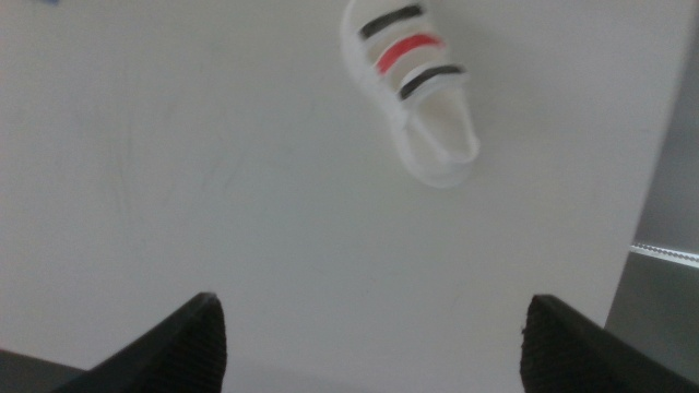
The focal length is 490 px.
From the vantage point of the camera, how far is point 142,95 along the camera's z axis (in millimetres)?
296

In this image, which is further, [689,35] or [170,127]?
[689,35]

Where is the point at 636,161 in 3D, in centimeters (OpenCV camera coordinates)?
(19.6, -2.5, 33.1)

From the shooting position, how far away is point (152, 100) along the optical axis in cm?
29.6

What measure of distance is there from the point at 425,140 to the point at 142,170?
0.556 feet

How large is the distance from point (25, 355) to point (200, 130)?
6.84 inches

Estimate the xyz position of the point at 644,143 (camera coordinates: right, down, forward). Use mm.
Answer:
(202, -37, 332)

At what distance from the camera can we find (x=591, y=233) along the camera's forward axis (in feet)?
1.08

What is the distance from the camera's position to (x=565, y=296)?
0.33 m

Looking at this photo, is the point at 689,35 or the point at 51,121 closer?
the point at 51,121

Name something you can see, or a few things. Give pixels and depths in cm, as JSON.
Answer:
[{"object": "shoe", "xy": [415, 88], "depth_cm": 25.8}]

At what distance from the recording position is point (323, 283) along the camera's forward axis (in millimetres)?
315

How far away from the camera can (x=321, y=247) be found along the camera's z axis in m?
0.31

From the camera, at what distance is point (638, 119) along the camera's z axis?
330 millimetres

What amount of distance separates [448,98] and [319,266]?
5.09 inches

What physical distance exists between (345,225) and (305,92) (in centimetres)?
8.7

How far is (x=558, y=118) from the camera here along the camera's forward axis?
323 mm
